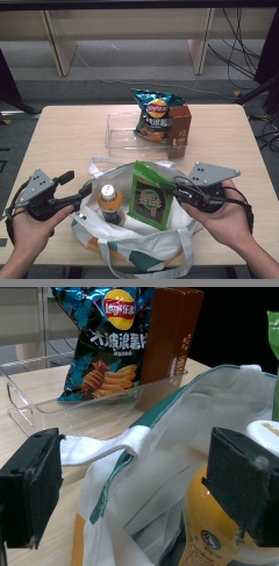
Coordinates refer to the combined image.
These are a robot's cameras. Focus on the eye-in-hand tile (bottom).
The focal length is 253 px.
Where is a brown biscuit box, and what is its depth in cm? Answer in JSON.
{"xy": [168, 339], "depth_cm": 36.0}
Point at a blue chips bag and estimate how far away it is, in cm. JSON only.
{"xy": [110, 346], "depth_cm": 37.0}
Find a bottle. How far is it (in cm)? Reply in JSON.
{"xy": [219, 531], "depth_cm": 12.9}
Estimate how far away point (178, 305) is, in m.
0.328
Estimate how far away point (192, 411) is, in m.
0.276
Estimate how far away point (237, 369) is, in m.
0.244
